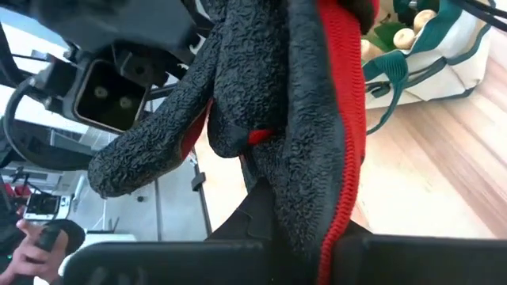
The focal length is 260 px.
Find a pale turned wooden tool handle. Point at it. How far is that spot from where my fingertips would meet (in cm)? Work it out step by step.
Where the fingertips would meet: at (276, 187), depth ≈ 10.9 cm
Pale turned wooden tool handle: at (404, 39), depth ≈ 22.8 cm
Ahead = object depth - fingertip depth = 22.8 - 10.9 = 11.9 cm
Right of the fingertips ≈ 12.7 cm
Down from the fingertips ≈ -11.2 cm
Straight-line distance = √(ahead² + right² + down²) = √(11.9² + 12.7² + (-11.2)²) = 20.7 cm
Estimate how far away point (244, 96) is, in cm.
8.2
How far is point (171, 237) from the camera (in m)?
2.39
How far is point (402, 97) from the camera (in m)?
0.32
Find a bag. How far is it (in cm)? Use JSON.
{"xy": [433, 71], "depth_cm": 24.6}
